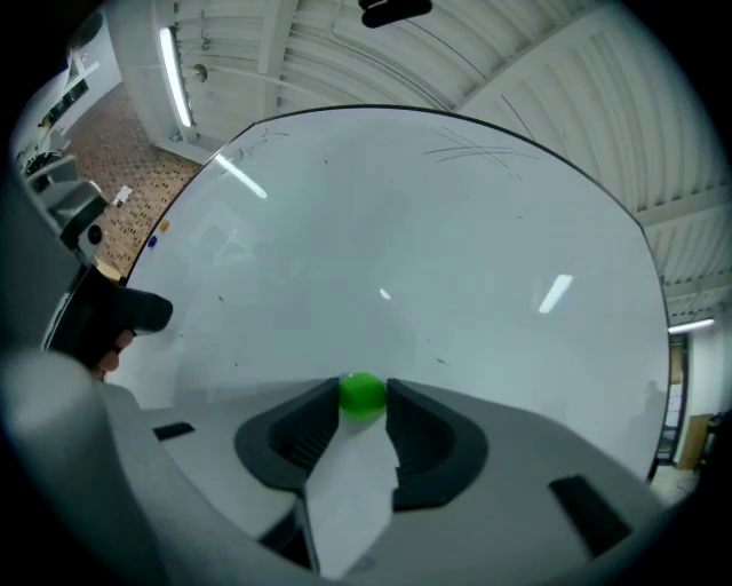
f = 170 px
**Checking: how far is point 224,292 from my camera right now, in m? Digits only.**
0.143

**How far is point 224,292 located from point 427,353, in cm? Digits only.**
18.8

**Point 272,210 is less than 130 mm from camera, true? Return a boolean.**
False

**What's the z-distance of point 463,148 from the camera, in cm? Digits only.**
19.1

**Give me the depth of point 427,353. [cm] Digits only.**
11.0

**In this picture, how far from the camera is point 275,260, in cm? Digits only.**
14.8

